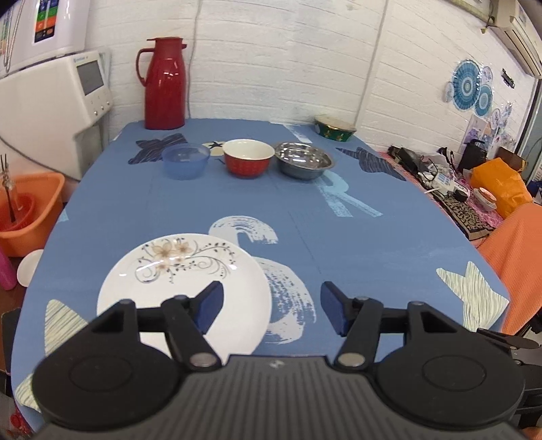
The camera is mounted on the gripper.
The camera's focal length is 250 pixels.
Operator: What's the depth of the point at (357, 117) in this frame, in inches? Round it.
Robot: about 37 inches
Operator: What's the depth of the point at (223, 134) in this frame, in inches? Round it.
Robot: about 27 inches
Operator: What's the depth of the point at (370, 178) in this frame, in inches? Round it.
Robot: about 25 inches
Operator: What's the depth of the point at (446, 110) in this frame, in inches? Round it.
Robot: about 40 inches
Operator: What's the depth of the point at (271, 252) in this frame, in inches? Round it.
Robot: about 14 inches
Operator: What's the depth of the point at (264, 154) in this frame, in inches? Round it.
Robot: about 21 inches
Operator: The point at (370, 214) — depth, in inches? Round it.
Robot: about 19 inches
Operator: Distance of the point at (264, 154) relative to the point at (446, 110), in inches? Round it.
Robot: about 45 inches
